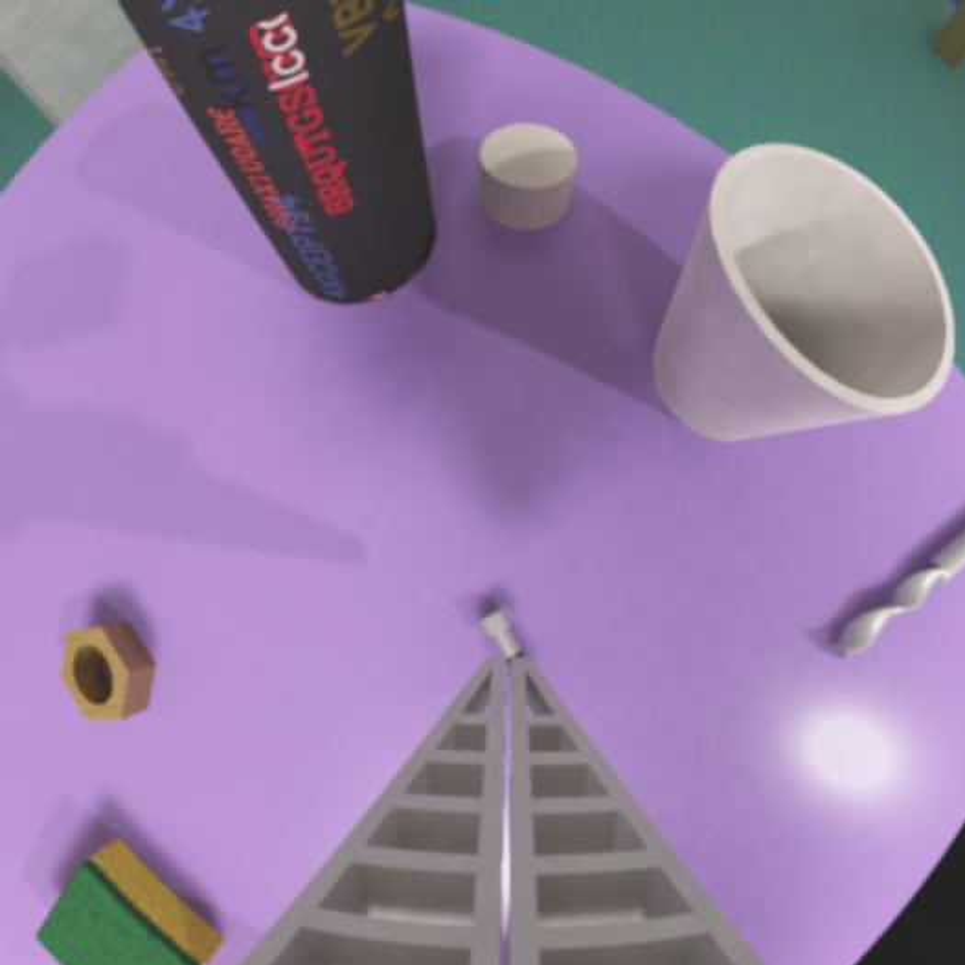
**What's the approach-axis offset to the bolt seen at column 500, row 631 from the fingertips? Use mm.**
Still 37 mm.

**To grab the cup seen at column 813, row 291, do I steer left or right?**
For the cup seen at column 813, row 291, it's right.

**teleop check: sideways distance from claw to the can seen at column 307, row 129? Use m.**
It's 0.040 m to the left.

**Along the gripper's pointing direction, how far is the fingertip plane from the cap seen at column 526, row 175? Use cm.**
About 6.9 cm along the axis.

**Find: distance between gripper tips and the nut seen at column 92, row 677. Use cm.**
It measures 15.6 cm.

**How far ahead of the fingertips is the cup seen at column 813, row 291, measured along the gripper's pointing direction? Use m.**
The cup seen at column 813, row 291 is 0.047 m ahead.

